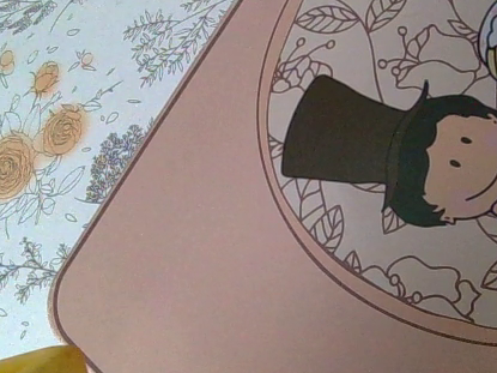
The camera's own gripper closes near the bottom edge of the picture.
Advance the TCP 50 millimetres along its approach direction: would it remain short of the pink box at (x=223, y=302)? No
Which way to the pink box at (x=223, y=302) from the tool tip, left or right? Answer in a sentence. Relative to my fingers, the pink box at (x=223, y=302) is on my left.
